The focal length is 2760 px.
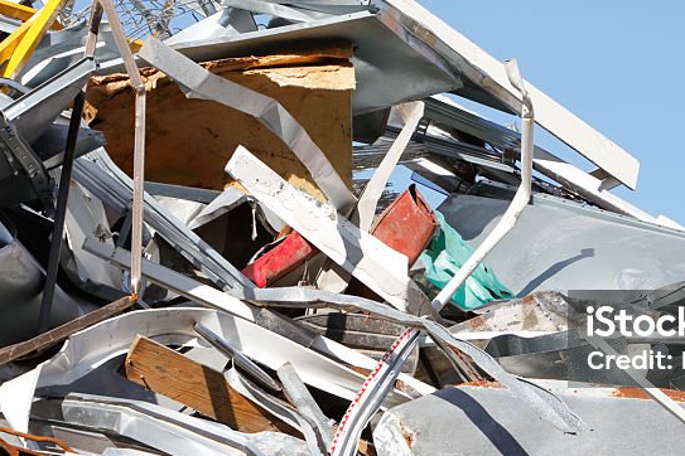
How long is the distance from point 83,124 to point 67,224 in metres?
2.15

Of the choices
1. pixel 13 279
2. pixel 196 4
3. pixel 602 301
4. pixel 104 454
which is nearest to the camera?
pixel 104 454

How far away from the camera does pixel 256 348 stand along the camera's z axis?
28.2 feet

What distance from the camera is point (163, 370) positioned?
26.1 ft

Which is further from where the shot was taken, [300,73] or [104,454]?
[300,73]

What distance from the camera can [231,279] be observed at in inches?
367

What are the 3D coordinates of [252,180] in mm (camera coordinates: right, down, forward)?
(-312, -165, 9633)

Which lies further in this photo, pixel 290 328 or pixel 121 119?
pixel 121 119

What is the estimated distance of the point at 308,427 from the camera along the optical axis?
7.57 m

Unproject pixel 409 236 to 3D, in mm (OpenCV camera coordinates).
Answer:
(251, 31, 10358)

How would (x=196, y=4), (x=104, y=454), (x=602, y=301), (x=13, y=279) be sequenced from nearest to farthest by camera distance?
(x=104, y=454)
(x=13, y=279)
(x=602, y=301)
(x=196, y=4)

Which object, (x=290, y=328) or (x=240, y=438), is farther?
(x=290, y=328)

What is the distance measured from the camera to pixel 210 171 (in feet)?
38.1

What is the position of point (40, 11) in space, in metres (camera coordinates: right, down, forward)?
(-1.30, -0.94, 11.97)

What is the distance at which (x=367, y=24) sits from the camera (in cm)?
1121

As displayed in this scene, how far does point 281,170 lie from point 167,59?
2121mm

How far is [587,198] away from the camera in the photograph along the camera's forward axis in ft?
44.9

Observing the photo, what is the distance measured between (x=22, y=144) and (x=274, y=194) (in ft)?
4.26

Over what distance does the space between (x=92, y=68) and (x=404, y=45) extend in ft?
9.04

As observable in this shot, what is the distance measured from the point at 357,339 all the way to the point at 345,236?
82cm

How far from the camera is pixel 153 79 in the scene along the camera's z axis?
11122 mm

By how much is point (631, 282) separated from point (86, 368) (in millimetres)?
3181

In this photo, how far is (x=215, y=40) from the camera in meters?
11.2
